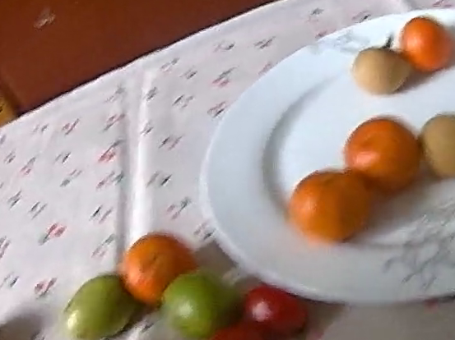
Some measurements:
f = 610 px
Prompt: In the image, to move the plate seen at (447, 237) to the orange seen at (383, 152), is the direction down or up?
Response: Up

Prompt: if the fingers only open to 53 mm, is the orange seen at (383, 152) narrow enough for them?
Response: Yes

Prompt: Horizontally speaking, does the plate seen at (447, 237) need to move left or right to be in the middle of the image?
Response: Left

